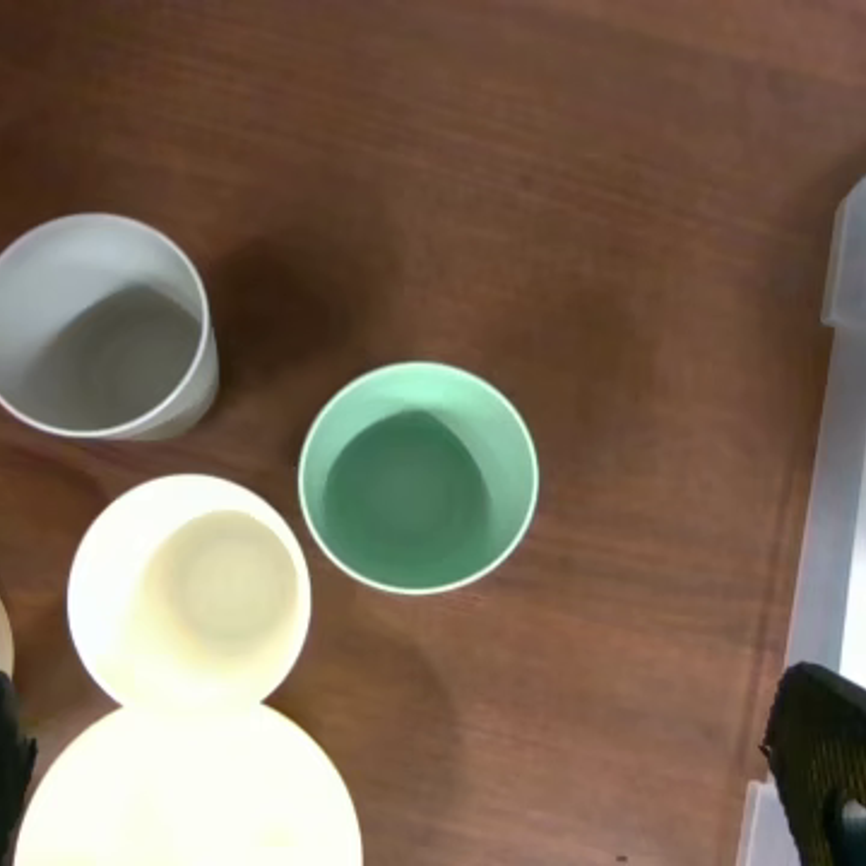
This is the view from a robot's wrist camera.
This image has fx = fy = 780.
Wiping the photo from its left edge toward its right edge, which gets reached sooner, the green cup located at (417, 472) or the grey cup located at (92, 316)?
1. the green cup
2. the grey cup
2.
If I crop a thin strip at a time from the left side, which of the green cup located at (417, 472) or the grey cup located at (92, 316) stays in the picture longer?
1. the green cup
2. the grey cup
1.
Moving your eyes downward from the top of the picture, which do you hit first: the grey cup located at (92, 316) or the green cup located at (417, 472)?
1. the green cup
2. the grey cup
2.
